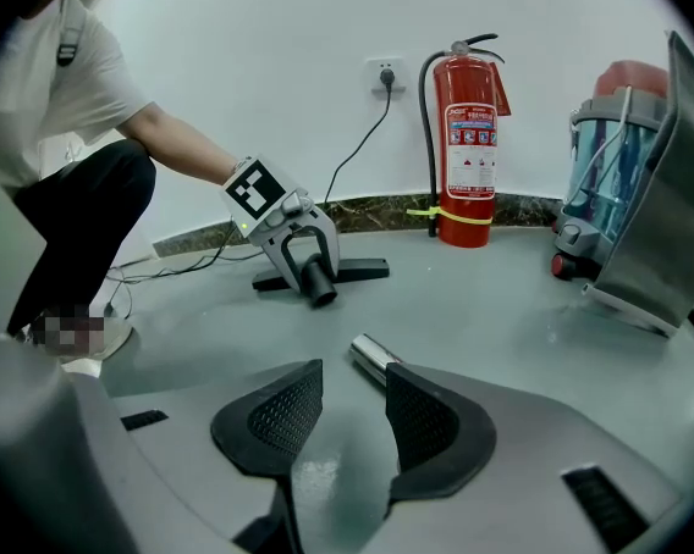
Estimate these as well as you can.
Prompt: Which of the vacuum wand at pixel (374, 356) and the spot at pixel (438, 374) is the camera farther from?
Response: the vacuum wand at pixel (374, 356)

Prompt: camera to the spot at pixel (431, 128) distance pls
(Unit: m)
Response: roughly 0.357 m

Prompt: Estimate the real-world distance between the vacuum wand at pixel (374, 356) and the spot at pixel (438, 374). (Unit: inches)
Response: roughly 4.1 in

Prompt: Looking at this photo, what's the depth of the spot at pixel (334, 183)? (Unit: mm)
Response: roughly 484 mm

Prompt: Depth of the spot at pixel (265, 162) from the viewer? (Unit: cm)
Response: roughly 18.6 cm

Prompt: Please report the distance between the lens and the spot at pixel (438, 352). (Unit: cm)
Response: roughly 20.1 cm

